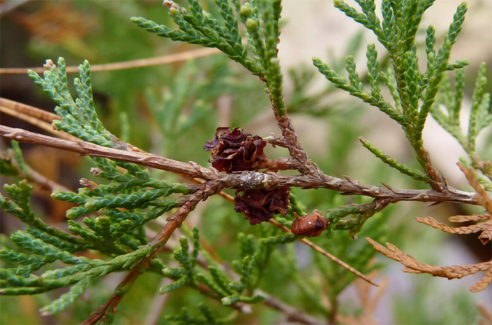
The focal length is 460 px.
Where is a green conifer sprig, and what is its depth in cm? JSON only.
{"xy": [395, 163], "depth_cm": 7.2}
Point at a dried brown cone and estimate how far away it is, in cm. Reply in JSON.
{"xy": [236, 150], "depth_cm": 6.7}
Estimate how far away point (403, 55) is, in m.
0.070
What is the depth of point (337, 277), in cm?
10.9
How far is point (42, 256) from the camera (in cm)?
7.1
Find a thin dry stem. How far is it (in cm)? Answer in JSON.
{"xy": [303, 241], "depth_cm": 8.2}
